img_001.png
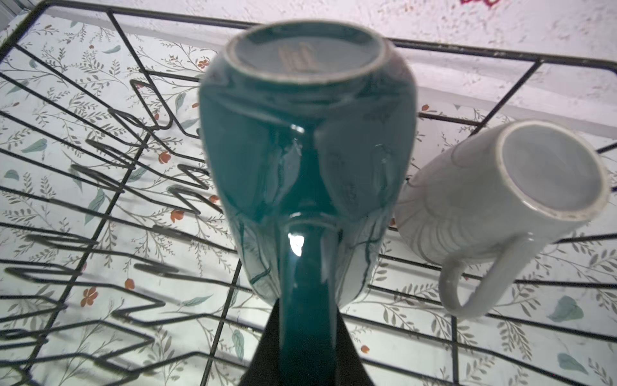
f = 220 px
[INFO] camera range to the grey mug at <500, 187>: 108 mm.
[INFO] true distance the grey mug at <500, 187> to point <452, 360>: 161 mm.
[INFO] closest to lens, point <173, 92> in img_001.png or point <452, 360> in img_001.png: Point <452, 360> in img_001.png.
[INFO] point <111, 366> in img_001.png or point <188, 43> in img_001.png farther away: Point <188, 43> in img_001.png.
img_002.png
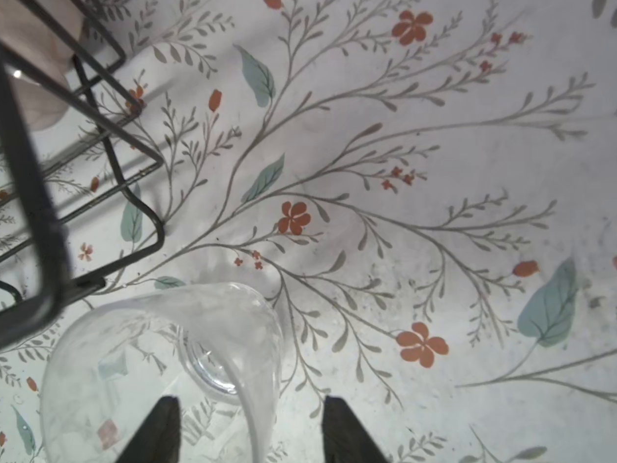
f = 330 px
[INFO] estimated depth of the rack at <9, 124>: 45 mm.
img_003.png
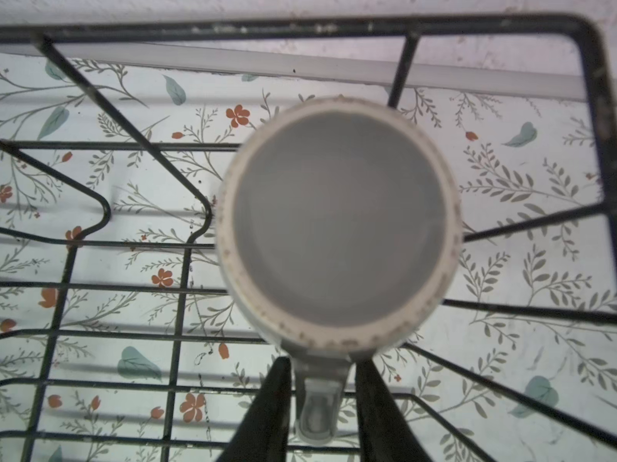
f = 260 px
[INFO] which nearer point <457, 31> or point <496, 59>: Point <457, 31>.
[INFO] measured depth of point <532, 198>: 176 mm.
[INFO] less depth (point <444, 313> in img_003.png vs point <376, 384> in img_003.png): Point <376, 384> in img_003.png.
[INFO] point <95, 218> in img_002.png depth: 174 mm.
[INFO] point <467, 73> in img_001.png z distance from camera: 286 mm.
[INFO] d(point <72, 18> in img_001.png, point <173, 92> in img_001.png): 260 mm.
